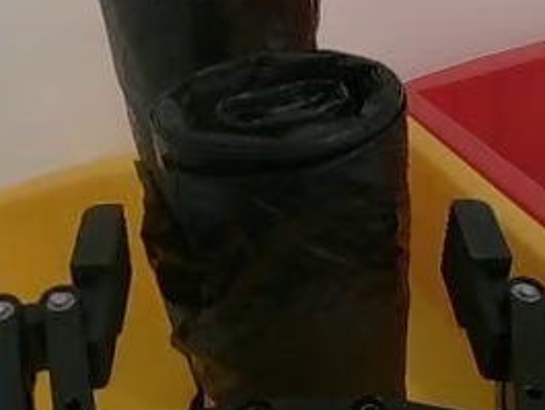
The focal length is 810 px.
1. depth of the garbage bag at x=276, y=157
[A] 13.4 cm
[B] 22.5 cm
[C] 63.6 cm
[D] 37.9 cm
A
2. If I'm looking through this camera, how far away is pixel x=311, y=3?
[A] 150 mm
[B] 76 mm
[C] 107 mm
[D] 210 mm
D
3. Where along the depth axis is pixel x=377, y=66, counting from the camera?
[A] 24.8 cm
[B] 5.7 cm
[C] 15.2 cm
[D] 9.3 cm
C
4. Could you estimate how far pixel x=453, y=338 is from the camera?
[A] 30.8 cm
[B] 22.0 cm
A
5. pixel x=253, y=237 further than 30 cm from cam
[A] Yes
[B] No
B
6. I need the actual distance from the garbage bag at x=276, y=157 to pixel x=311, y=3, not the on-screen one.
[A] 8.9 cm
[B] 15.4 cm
A
